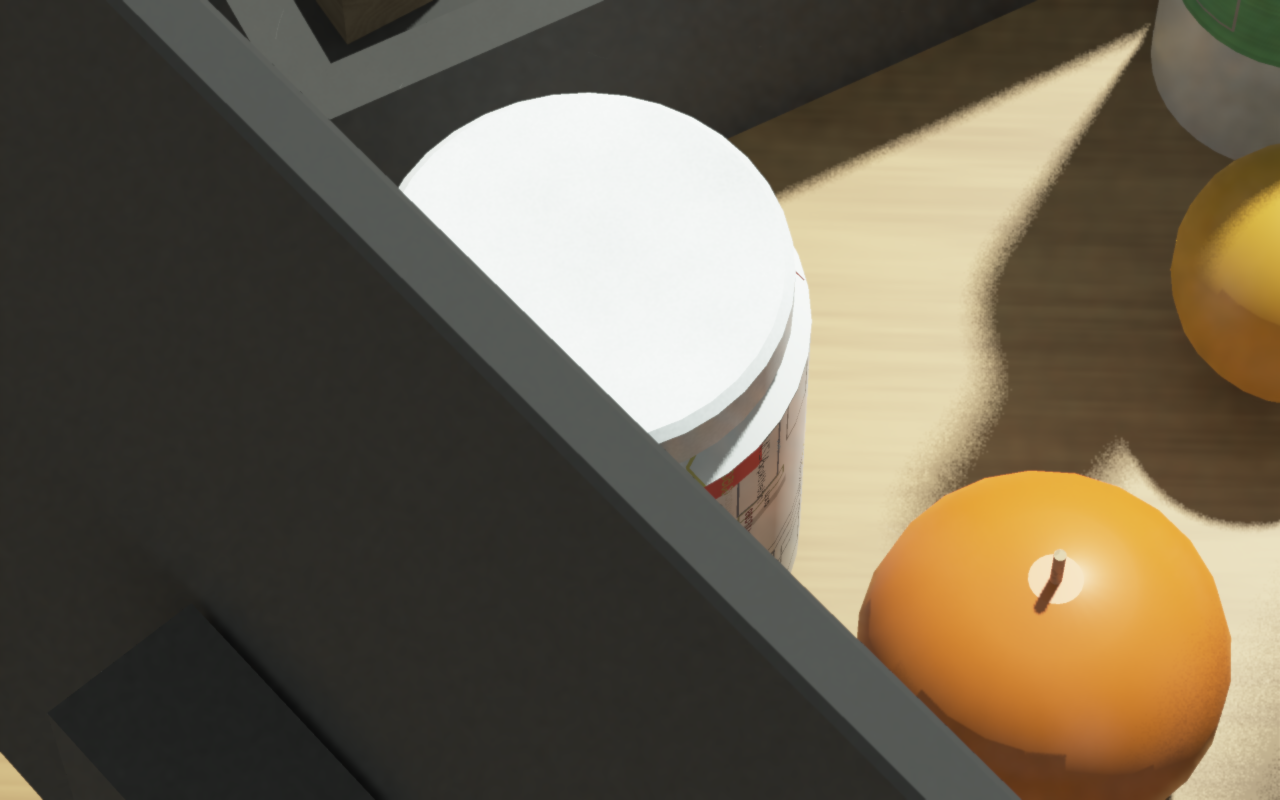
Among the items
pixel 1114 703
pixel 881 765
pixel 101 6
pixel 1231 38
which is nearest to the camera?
pixel 881 765

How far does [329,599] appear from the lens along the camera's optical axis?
1.689ft

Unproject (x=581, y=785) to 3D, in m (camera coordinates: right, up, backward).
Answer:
(-0.007, -0.044, -0.476)

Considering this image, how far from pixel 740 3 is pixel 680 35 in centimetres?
1.5

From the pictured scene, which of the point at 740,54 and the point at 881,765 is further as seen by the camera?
the point at 740,54

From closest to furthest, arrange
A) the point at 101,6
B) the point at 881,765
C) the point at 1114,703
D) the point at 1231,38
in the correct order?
1. the point at 881,765
2. the point at 101,6
3. the point at 1114,703
4. the point at 1231,38

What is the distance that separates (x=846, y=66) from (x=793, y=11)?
0.04 m

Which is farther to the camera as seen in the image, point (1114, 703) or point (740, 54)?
point (740, 54)

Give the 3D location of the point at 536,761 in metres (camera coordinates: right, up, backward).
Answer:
(-0.012, -0.042, -0.485)

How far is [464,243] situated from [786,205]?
0.493ft

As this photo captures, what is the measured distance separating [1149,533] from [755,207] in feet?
0.34

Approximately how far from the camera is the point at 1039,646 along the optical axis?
801mm

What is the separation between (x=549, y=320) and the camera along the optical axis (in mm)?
789

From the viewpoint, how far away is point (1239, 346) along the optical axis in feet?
2.86

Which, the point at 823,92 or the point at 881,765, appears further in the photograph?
the point at 823,92

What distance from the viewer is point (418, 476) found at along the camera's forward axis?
451 millimetres

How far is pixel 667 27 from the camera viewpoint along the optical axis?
2.916 feet

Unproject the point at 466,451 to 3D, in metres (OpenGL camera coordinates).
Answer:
(-0.018, -0.005, -0.432)

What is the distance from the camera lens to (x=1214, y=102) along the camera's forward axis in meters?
0.92

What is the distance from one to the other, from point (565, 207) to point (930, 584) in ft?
0.34

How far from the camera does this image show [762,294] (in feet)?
2.60

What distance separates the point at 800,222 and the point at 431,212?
0.489 ft

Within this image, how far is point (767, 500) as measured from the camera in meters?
0.82
